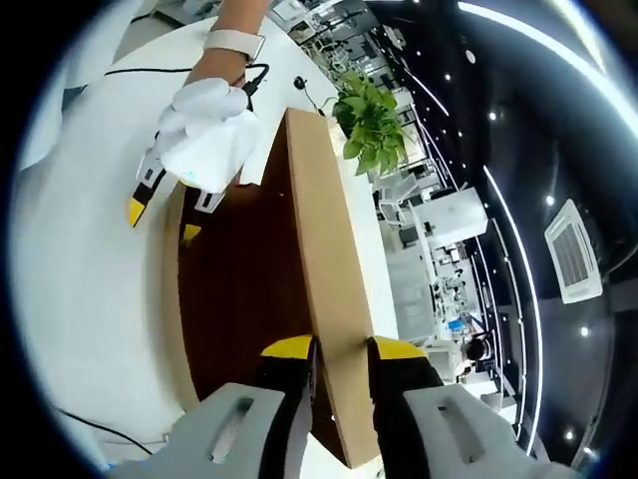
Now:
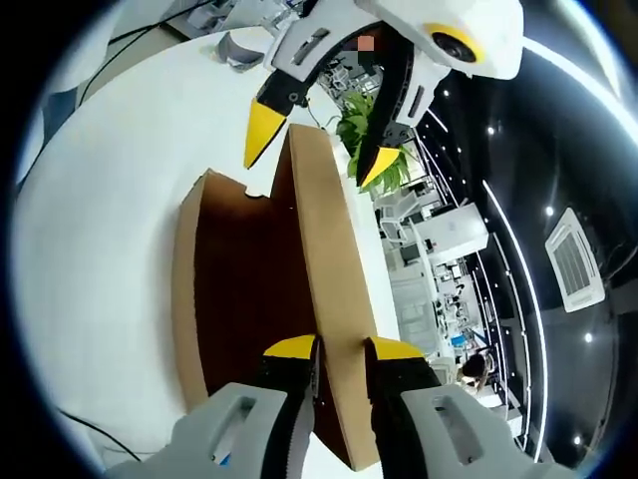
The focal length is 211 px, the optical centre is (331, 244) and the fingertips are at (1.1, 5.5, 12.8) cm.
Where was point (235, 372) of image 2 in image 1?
[226, 361]
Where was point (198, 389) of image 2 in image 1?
[185, 379]
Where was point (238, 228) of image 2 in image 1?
[227, 215]
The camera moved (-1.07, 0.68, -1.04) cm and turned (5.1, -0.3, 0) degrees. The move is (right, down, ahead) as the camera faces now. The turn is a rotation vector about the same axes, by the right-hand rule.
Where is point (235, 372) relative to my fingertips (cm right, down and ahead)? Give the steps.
Same point in image 1: (226, 361)
Lens distortion: too large to triangulate
Depth by eye ≈ 23.1 cm
Right of the camera ≈ -13.3 cm
Down from the camera ≈ 17.7 cm
Offset = (right, down, depth) − fingertips = (-13.3, 17.7, 23.1) − (1.1, 5.5, 12.8) = (-14.4, 12.2, 10.3) cm
Would the fingertips close on that exact spot? no
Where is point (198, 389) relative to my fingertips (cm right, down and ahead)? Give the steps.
Same point in image 1: (185, 379)
Lens distortion: too large to triangulate
Depth by eye ≈ 13.8 cm
Right of the camera ≈ -13.0 cm
Down from the camera ≈ 14.1 cm
Offset = (right, down, depth) − fingertips = (-13.0, 14.1, 13.8) − (1.1, 5.5, 12.8) = (-14.1, 8.6, 1.0) cm
Would the fingertips close on that exact spot? no
